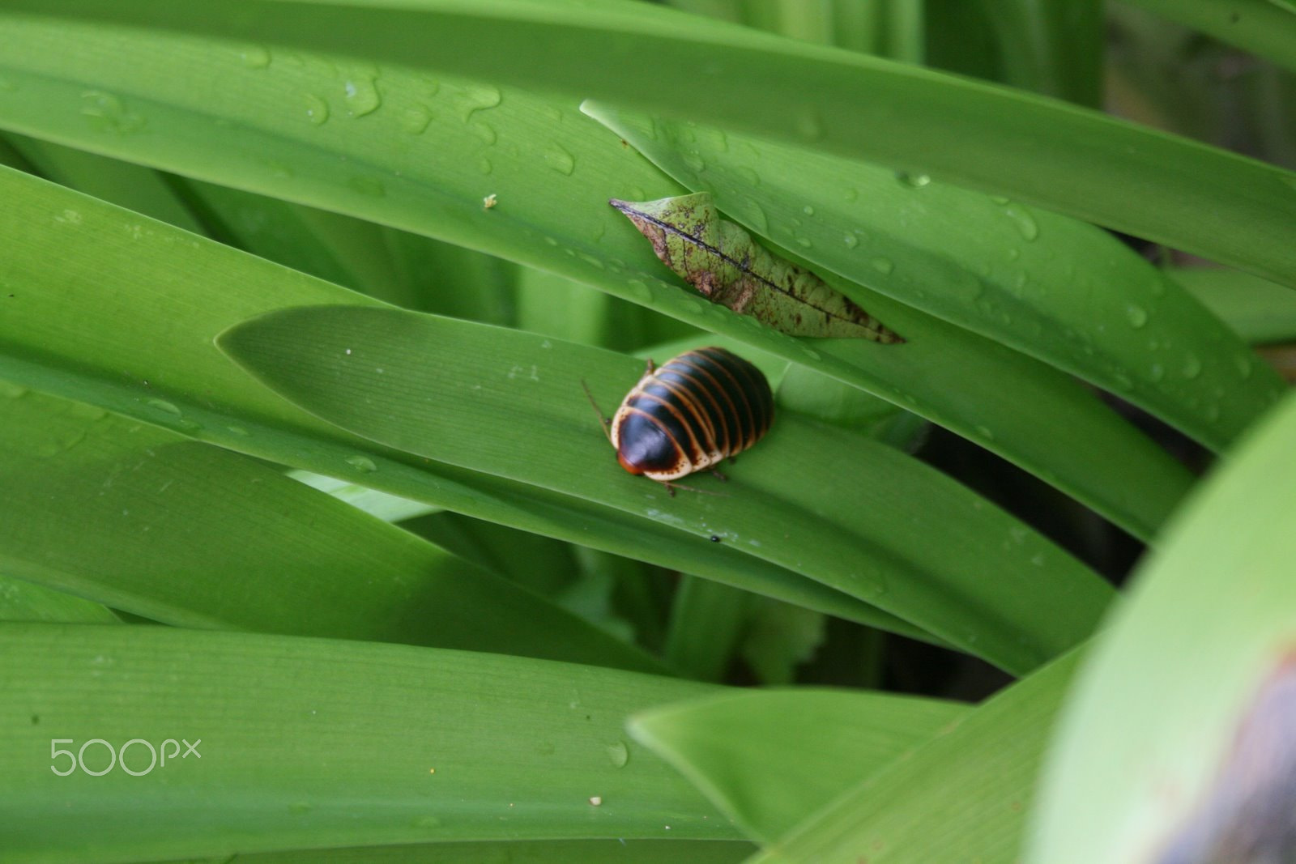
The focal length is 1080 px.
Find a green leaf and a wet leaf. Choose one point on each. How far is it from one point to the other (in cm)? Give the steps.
Green leaf: pixel (757, 501), depth: about 18.5 cm
Wet leaf: pixel (745, 270), depth: about 18.7 cm
Difference in the image plane: about 4.0 cm
Depth difference = 18.7 - 18.5 = 0.2 cm
Total distance = sqrt(difference in the image plane^2 + depth difference^2) = sqrt(4.0^2 + 0.2^2) = 4.0 cm
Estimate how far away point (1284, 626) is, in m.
0.080
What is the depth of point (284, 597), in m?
0.177
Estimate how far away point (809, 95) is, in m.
0.115
